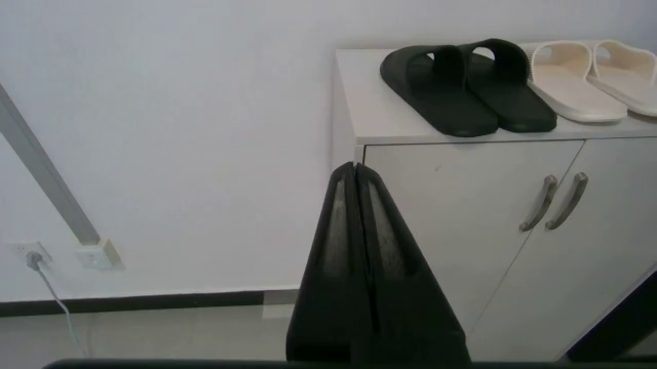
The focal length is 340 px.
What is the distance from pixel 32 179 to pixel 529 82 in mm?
794

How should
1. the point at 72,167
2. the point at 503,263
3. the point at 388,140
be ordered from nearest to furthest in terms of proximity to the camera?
the point at 388,140, the point at 503,263, the point at 72,167

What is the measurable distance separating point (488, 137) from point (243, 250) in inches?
23.31

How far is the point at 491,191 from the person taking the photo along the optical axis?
1.170ft

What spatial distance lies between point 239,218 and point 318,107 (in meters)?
0.295

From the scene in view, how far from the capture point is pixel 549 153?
0.331 metres

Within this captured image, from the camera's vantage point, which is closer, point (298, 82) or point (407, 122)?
point (407, 122)

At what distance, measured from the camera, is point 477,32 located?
1.672 feet

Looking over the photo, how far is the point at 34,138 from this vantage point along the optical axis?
543 millimetres

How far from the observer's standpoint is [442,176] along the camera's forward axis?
0.334m

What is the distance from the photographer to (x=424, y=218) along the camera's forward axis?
1.219 feet

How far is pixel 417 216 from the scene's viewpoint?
0.369 metres

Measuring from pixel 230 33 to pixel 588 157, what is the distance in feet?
1.538

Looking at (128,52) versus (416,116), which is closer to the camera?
(416,116)

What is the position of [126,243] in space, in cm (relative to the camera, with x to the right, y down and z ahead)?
(-42.9, 12.1, 71.6)

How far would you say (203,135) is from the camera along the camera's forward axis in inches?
22.39

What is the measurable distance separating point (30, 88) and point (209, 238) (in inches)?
15.49

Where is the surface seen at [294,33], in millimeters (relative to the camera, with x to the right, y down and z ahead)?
(-46, -223, 483)

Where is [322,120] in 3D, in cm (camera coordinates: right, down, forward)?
(-0.6, -11.3, 56.6)

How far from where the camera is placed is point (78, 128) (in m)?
0.541

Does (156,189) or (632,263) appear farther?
(156,189)

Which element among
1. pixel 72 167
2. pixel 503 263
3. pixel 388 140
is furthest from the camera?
pixel 72 167

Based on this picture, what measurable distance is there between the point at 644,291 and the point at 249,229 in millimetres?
742
